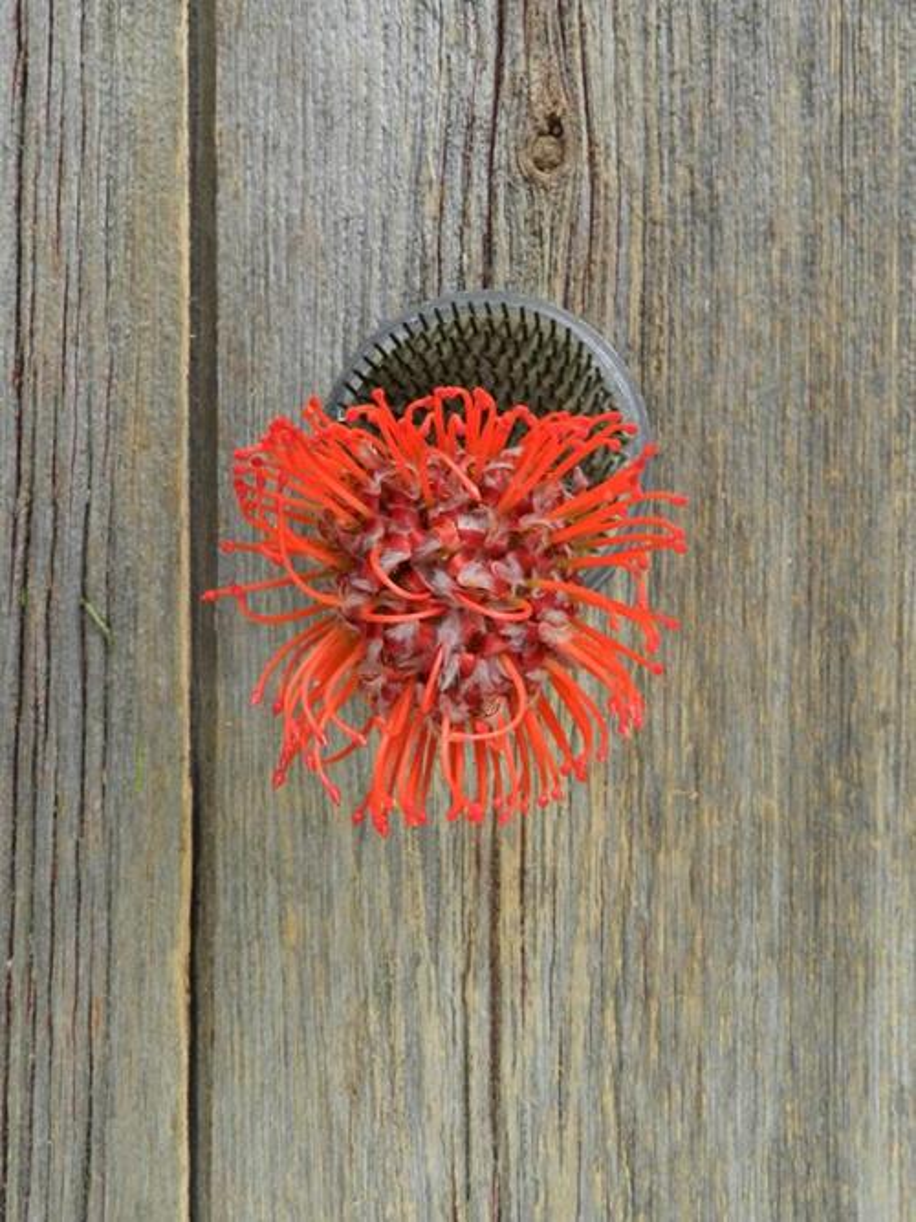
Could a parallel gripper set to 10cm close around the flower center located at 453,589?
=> Yep.
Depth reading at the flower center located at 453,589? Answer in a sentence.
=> It's about 47.1cm away.
